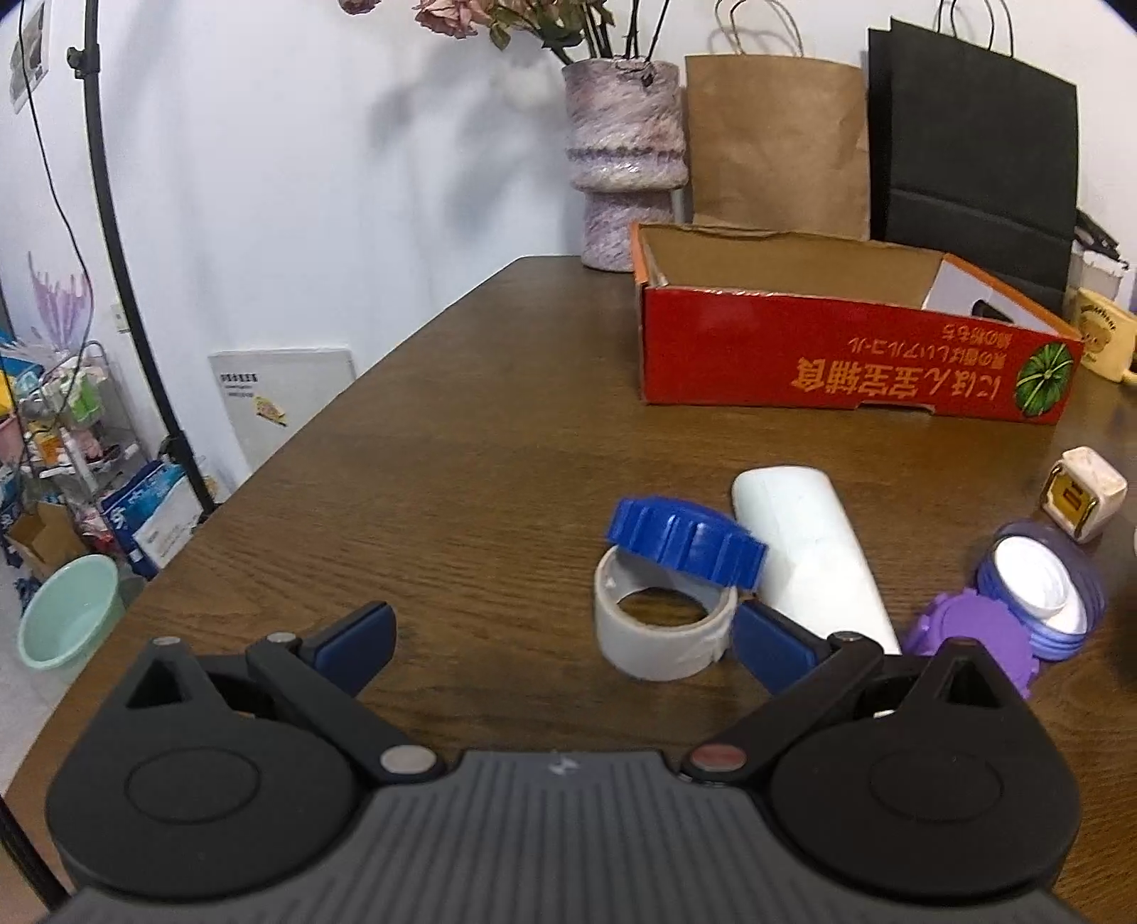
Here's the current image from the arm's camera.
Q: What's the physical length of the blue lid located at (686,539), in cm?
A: The true length of the blue lid located at (686,539), not its pixel size, is 5.0 cm.
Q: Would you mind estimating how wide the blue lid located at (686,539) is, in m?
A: The width across the blue lid located at (686,539) works out to 0.021 m.
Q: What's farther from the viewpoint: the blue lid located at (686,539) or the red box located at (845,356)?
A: Seen from the camera, of the blue lid located at (686,539) and the red box located at (845,356) the further one is the red box.
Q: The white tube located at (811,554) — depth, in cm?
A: Measured from the camera, the white tube located at (811,554) is 17.2 cm away.
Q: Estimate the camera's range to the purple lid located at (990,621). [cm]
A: The camera sees the purple lid located at (990,621) at a depth of 13.5 cm.
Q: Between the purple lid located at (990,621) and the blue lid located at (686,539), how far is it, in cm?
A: The Euclidean distance from the blue lid located at (686,539) to the purple lid located at (990,621) measures 11.8 cm.
